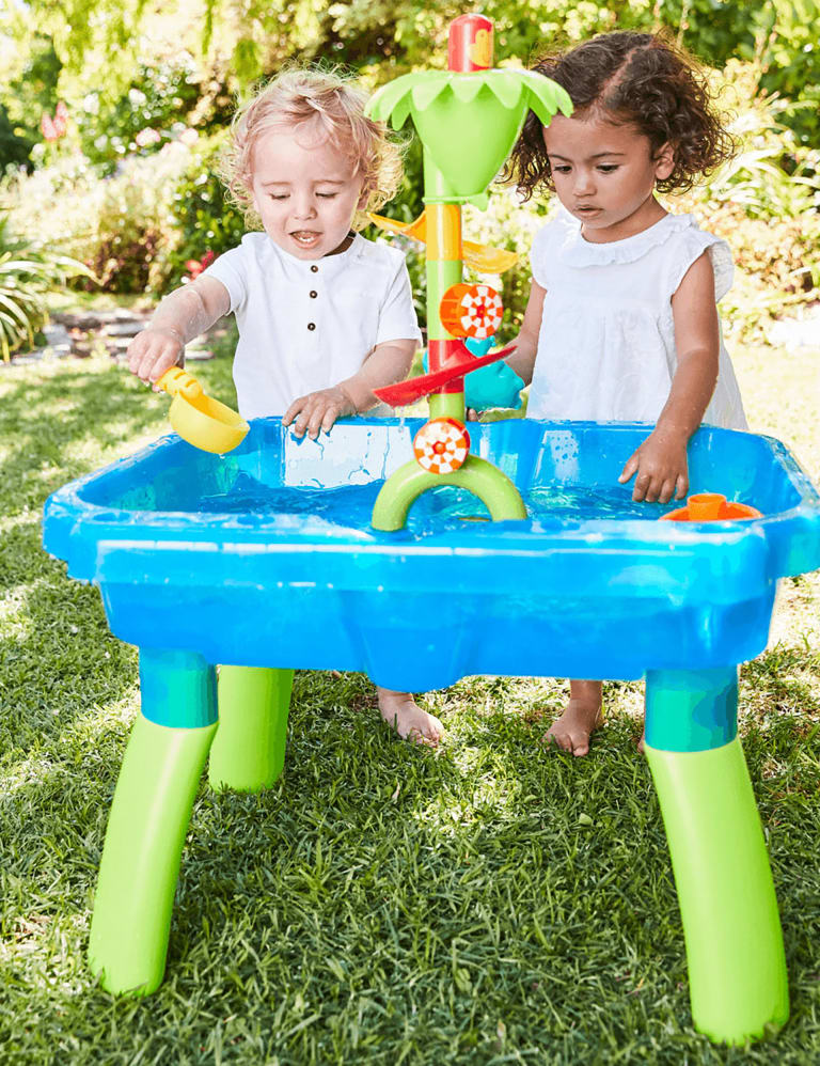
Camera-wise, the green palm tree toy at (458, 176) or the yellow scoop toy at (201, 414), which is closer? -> the green palm tree toy
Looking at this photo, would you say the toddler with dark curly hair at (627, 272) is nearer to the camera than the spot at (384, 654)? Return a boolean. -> false
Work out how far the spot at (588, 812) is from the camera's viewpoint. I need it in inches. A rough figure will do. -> 66 in
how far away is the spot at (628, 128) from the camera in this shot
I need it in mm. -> 1750 mm
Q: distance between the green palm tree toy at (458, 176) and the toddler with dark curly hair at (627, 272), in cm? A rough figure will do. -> 61 cm
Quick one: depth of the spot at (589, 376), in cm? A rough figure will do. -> 191 cm
